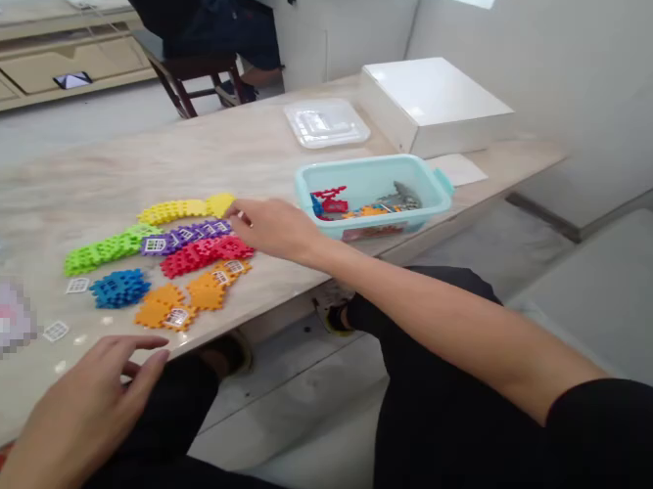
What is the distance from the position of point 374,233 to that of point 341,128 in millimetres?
433

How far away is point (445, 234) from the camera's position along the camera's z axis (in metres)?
0.867

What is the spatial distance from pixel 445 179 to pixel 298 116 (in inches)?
19.63

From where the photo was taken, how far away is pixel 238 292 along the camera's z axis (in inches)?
21.13

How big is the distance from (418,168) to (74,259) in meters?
0.653

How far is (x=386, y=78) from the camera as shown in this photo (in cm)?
71.5

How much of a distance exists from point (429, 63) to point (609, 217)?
0.780 metres

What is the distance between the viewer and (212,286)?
53.0 centimetres

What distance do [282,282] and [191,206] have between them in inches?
10.97

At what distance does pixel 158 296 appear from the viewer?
52.8 cm

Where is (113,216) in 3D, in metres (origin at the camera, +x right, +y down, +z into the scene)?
(-0.417, -0.074, 0.611)

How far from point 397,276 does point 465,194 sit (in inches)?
17.99

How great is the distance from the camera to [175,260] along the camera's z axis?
0.557m

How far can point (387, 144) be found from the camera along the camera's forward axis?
767mm

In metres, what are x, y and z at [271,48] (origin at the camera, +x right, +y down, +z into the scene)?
(-0.202, -0.959, 1.075)

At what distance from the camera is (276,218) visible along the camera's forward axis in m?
0.371

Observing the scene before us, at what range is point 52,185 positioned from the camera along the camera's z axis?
64.4 cm

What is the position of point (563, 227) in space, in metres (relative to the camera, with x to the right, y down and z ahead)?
(0.876, -0.084, 1.123)
